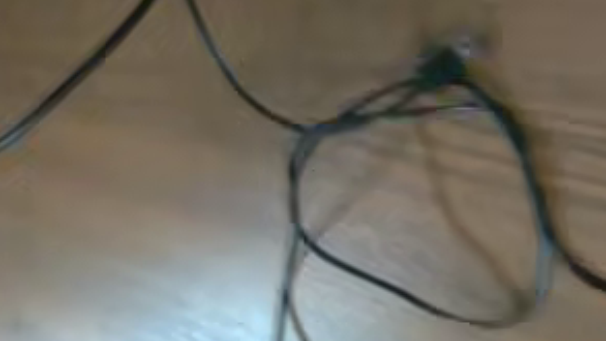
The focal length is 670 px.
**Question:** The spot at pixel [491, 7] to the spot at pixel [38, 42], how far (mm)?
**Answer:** roughly 365 mm

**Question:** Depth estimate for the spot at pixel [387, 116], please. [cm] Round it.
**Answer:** Its depth is about 32 cm.

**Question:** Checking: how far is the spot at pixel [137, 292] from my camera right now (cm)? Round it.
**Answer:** It's about 45 cm away.

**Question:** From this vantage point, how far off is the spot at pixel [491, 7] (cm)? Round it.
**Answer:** About 29 cm from the camera.

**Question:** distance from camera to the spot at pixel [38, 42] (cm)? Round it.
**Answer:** I'd estimate 51 cm.

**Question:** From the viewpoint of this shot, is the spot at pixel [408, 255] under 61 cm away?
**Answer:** yep

